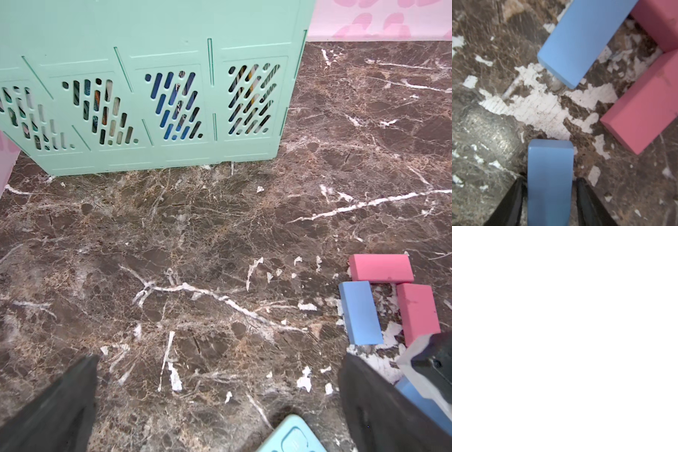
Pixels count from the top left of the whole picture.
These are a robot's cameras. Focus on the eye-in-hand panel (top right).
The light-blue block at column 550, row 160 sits 3 cm from the gripper's fingertips.
